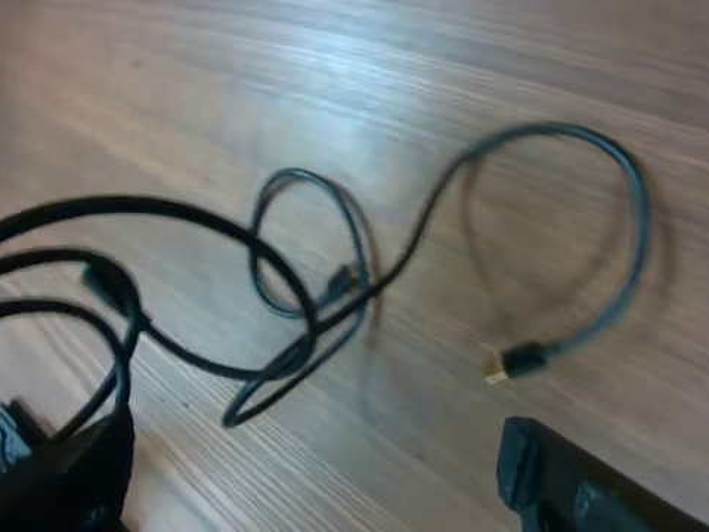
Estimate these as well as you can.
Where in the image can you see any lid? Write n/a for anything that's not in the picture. n/a
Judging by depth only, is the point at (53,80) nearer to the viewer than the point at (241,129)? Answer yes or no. No
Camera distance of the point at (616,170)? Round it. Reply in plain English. It's about 25 cm away.
